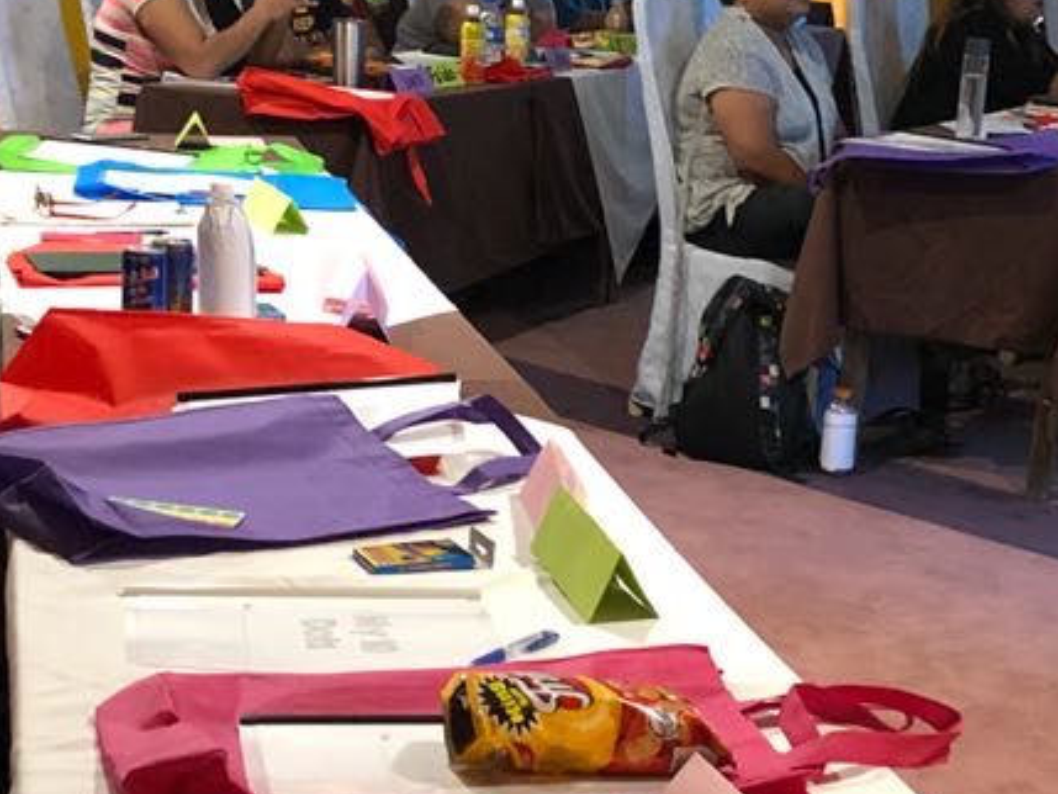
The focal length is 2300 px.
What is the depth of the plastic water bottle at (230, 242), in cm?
258.0
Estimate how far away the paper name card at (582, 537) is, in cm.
175.8
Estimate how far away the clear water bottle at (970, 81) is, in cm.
474.6
